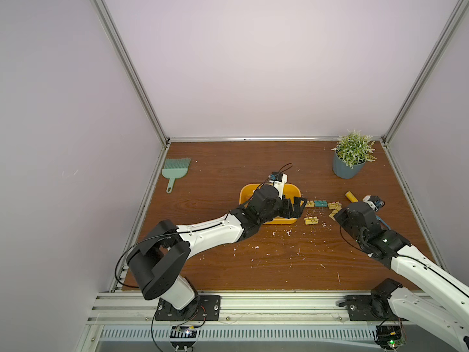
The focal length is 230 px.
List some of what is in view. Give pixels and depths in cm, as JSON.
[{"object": "green plastic dustpan brush", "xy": [174, 169], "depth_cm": 112.2}, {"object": "potted green plant", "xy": [354, 148], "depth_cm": 96.1}, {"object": "aluminium front rail", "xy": [281, 307], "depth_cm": 76.2}]
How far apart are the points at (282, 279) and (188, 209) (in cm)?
47.7
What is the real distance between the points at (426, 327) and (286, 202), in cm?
44.0
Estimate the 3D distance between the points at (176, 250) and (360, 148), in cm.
78.8
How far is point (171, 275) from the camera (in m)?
0.451
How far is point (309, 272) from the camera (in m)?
0.822
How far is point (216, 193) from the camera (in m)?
1.037
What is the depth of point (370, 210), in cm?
60.9
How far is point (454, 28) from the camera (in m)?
0.821
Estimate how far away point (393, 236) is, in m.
0.585
